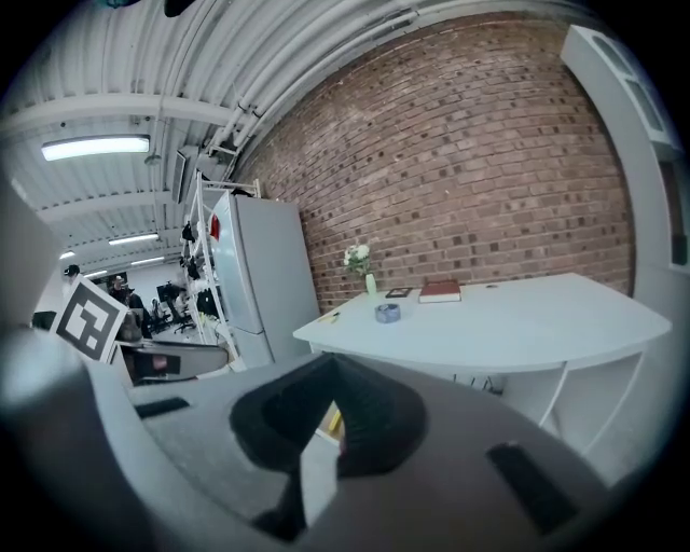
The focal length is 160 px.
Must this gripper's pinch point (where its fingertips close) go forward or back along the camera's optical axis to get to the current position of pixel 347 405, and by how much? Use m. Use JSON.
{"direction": "back", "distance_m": 0.018}

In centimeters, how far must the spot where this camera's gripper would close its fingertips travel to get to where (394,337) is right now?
38.6

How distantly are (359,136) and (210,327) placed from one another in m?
2.077

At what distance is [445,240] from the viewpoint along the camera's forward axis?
0.727 metres

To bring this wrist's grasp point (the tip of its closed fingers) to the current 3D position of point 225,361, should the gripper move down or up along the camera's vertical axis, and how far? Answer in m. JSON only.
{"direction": "down", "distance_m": 0.053}

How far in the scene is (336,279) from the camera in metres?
1.150

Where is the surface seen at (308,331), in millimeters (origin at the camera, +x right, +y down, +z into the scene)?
(-120, 216, 602)

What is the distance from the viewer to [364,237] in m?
0.970

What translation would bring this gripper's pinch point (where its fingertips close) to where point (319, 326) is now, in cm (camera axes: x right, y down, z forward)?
(-7.5, 15.2, 53.1)

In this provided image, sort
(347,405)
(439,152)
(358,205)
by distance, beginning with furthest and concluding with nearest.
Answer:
(358,205) → (439,152) → (347,405)

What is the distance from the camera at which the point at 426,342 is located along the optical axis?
372 mm

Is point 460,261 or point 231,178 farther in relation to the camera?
point 231,178

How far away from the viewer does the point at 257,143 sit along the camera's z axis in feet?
4.488

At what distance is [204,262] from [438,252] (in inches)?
85.76

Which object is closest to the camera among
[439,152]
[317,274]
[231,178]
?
[439,152]

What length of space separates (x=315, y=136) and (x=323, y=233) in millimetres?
755

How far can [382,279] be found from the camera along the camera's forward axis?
96.5cm

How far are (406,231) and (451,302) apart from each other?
0.444 m

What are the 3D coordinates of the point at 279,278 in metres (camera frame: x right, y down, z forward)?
(-0.370, 0.020, 0.964)

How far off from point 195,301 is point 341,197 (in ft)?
5.932

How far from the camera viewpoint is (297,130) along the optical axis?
106.2cm

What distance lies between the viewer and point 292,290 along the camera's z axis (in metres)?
1.034

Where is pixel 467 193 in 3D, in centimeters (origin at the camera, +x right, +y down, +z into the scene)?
(61.3, -39.5, 61.7)

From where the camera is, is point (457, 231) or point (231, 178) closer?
point (457, 231)

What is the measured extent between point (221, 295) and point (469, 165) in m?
1.698

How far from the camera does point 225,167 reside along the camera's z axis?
152.9 cm

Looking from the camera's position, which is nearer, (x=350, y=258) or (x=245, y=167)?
(x=350, y=258)
